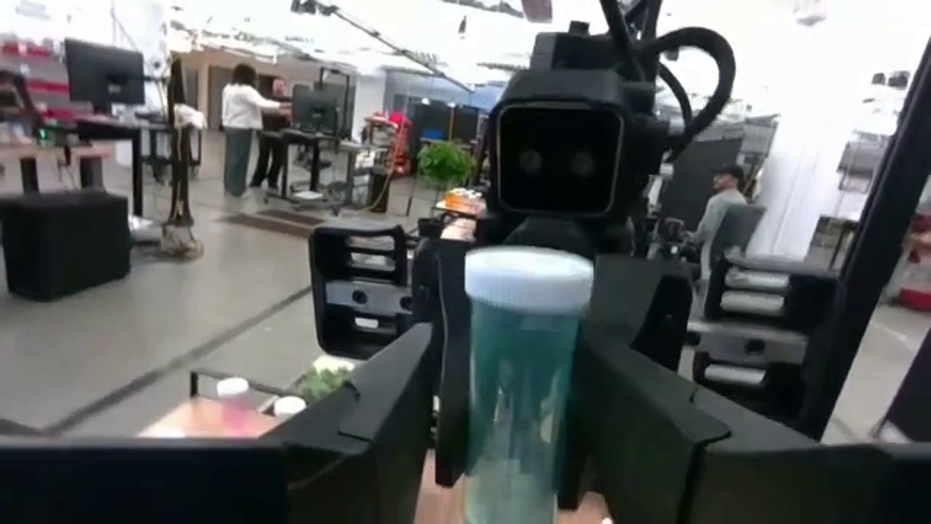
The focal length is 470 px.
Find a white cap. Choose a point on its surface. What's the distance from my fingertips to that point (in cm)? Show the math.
Where the fingertips would meet: pixel (512, 348), depth ≈ 11.0 cm
White cap: pixel (521, 278), depth ≈ 9.0 cm
Ahead = object depth - fingertip depth = 9.0 - 11.0 = -2.0 cm
Right of the fingertips ≈ 0.0 cm
Down from the fingertips ≈ -1.7 cm
Total distance = sqrt(ahead^2 + right^2 + down^2) = sqrt((-2.0)^2 + 0.0^2 + (-1.7)^2) = 2.6 cm
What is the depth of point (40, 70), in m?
3.746
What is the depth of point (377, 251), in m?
0.177
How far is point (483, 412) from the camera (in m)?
0.097
